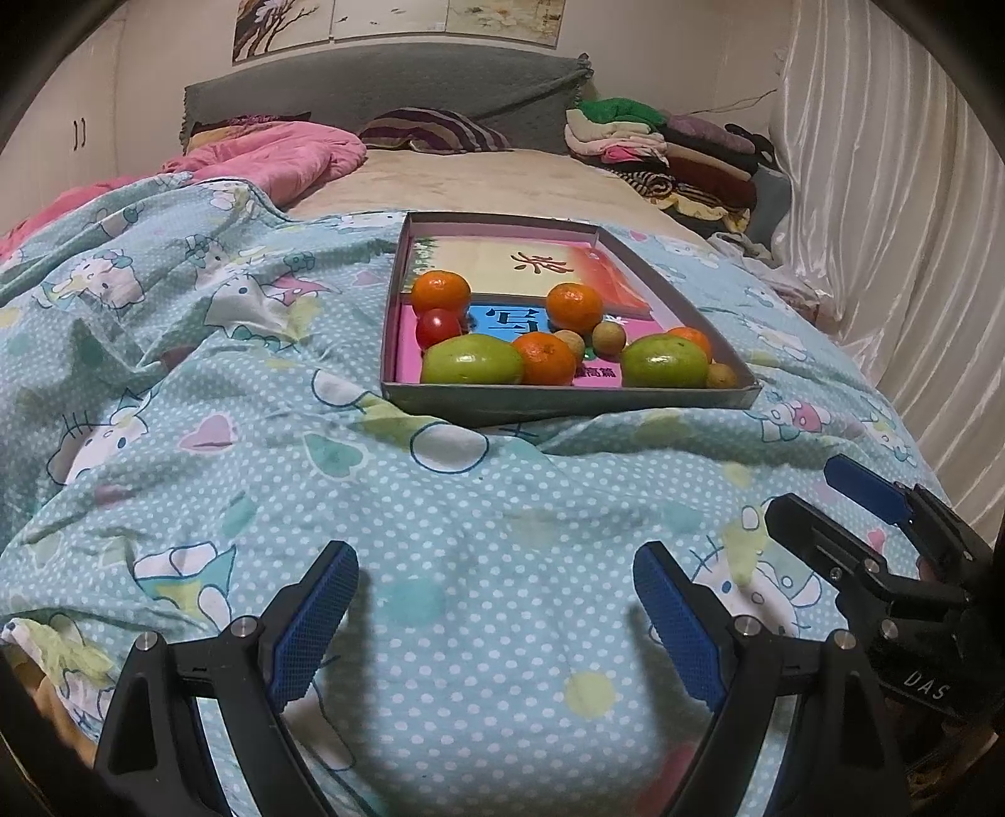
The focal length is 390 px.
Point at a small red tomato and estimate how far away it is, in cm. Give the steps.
Position in the image: (438, 328)
Opposite edges: (415, 335), (460, 315)
Size in the image = √((460 - 415)² + (335 - 315)²) = 49 px
Real size ≈ 2.9 cm
Distance from the camera = focal length × real size / size in the image = 390 × 2.9 / 49 = 23.1 cm
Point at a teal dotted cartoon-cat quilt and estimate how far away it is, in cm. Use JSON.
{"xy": [218, 440], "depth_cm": 15.8}
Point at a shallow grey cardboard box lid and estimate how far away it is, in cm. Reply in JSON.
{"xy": [566, 399], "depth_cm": 17.7}
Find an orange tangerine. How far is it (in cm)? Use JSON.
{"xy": [544, 359], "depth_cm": 19.2}
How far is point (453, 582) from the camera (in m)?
0.132
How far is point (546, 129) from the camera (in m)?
1.471
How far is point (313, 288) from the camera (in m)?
0.244
